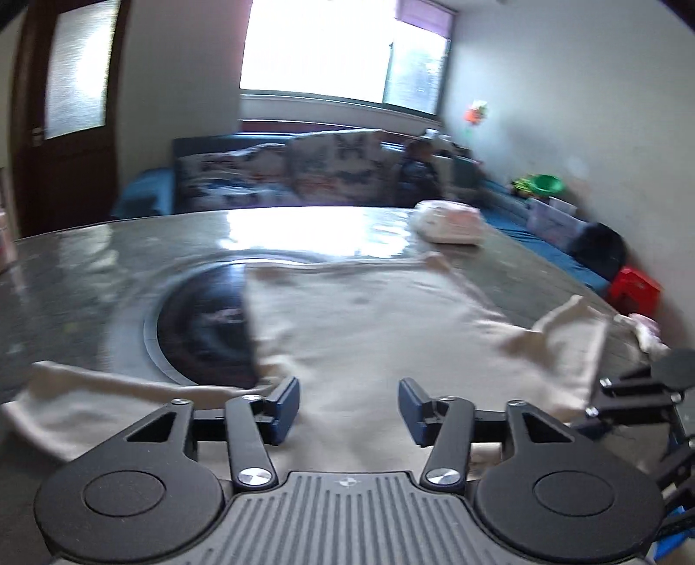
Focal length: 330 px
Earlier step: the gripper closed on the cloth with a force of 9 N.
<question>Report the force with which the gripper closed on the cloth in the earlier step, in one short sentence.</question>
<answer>The gripper closed on the cloth with a force of 9 N.</answer>
<question>i need the depth for the grey stone table seen at (108, 270)
Measure in centimeters. Don't use digits.</question>
<answer>thirty-five centimetres</answer>
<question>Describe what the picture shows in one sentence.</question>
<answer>A robot gripper is held over a shiny table with a rumpled pale cloth spread on it, in a room with a blue sofa, a wooden door and a bright window.</answer>
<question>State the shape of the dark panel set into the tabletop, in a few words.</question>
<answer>Round, like a disc.</answer>
<question>Which is nearer to us in this shot, the spot at (381, 140) or the spot at (235, 361)?</question>
<answer>the spot at (235, 361)</answer>
<question>Where along the depth axis is the spot at (296, 460), counting from the camera? Measure in centimeters. Don't use digits.</question>
<answer>nineteen centimetres</answer>
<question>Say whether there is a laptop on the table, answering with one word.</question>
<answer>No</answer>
<question>Could you estimate how far the spot at (355, 92) is from the camera? Measure in centimeters. Don't use digits.</question>
<answer>two hundred fifty-three centimetres</answer>
